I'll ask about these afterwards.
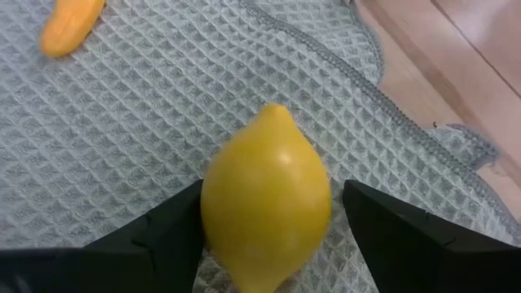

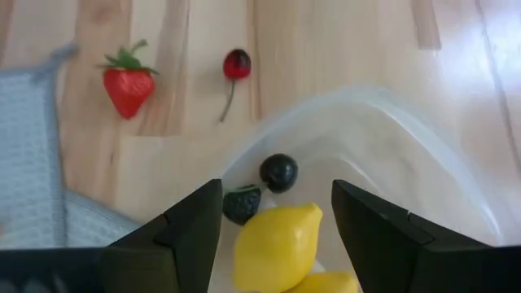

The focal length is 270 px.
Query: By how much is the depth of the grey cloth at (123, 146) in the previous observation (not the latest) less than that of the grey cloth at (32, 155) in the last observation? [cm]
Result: 6.5 centimeters.
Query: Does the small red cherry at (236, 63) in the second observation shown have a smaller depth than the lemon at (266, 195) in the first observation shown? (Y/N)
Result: N.
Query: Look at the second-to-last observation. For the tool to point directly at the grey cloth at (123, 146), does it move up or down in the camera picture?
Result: Up.
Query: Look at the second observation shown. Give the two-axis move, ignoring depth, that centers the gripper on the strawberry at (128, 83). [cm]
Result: 9.4 centimeters left, then 3.4 centimeters up.
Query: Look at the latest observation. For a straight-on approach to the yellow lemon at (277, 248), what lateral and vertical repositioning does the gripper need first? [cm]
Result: 0.1 centimeters left, then 4.2 centimeters down.
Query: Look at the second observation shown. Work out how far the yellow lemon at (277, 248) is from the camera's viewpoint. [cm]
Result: 13.6 centimeters.
